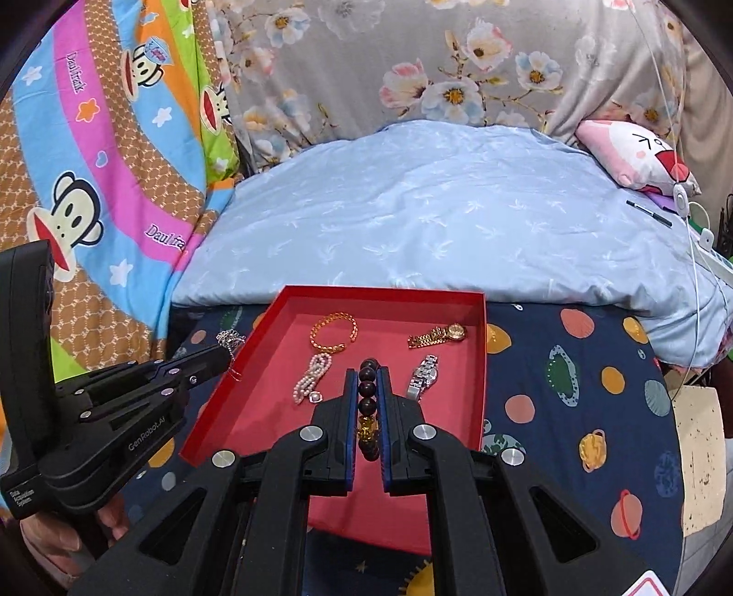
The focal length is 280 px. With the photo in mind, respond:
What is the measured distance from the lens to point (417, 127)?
823mm

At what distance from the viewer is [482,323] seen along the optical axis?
0.257m

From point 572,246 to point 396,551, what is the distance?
0.424 m

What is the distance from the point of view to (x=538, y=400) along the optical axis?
22.2cm

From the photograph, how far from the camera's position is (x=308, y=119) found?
87.9 cm

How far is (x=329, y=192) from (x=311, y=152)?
43.3 centimetres

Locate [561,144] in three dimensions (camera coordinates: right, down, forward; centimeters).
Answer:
(65.6, -55.7, 67.3)

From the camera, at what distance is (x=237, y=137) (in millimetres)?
817

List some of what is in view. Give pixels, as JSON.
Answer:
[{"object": "red tray", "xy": [477, 367]}, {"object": "beaded bracelet", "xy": [368, 404]}]

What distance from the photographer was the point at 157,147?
0.499m

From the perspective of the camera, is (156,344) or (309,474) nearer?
(309,474)

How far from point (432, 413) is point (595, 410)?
16.8cm

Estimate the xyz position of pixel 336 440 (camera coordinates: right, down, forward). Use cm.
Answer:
(-0.9, 3.9, 7.7)

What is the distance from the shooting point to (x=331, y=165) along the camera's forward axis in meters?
0.776

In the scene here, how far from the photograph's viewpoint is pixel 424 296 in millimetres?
297

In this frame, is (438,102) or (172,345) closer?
(172,345)

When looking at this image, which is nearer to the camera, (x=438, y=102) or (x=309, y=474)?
(x=309, y=474)

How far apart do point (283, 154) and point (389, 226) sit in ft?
2.782
